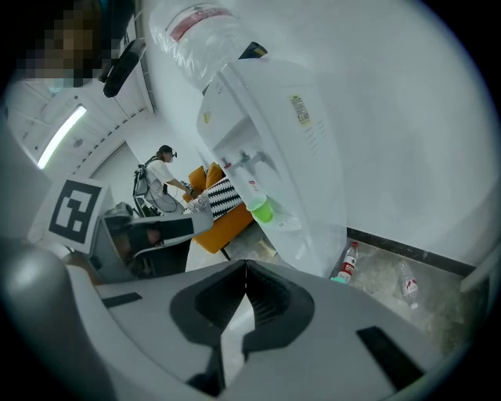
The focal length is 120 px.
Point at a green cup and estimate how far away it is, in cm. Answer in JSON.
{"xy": [260, 207], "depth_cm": 34.4}
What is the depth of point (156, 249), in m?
0.100
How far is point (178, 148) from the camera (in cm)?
242.9
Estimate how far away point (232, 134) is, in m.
0.254
